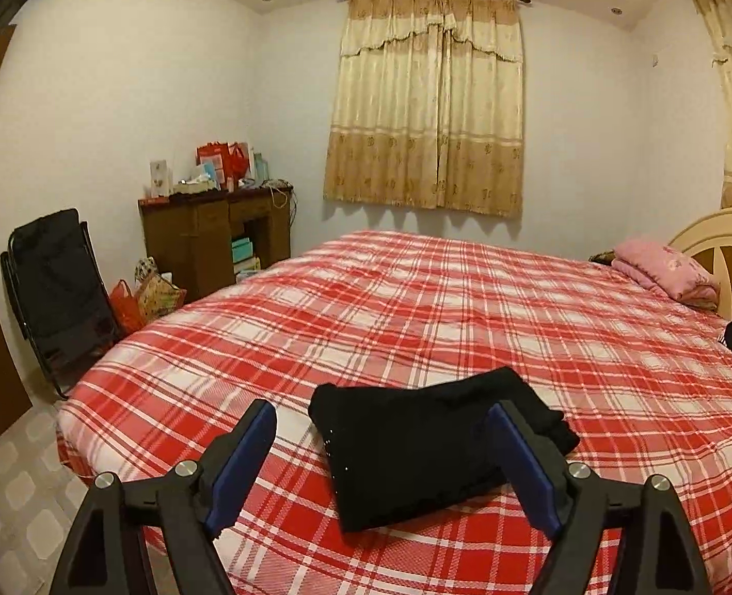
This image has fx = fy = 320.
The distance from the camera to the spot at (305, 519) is 0.23 m.
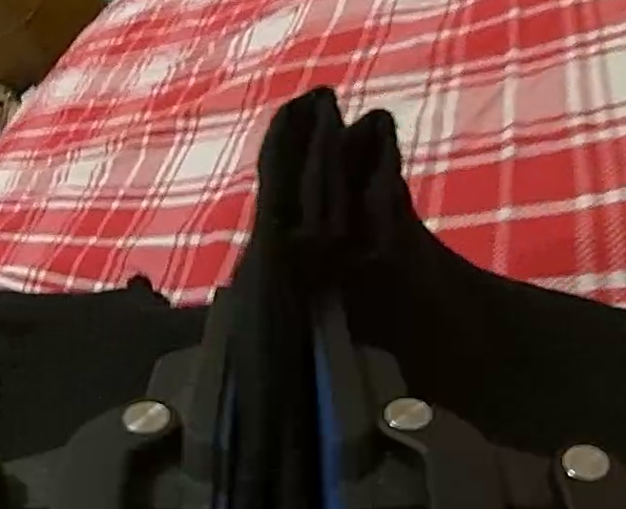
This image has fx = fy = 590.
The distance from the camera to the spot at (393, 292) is 0.14 m.
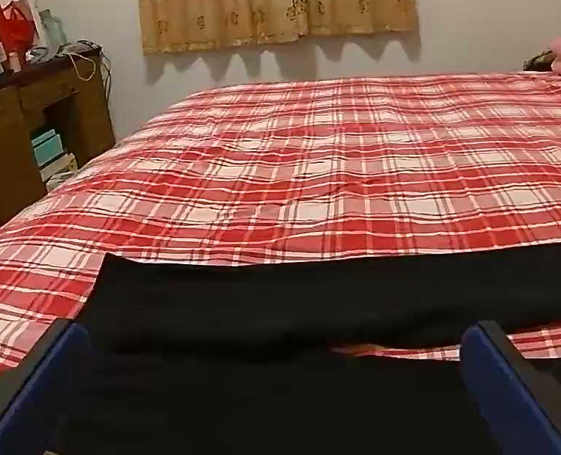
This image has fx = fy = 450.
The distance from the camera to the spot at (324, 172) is 0.76 m.
